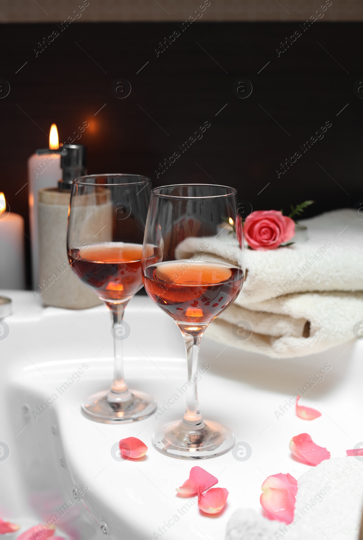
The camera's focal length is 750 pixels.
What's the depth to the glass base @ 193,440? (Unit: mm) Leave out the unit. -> 610
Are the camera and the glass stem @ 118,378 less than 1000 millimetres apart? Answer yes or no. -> yes
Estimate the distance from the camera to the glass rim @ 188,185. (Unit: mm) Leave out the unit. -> 586
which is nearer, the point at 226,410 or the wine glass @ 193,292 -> wine glass @ 193,292
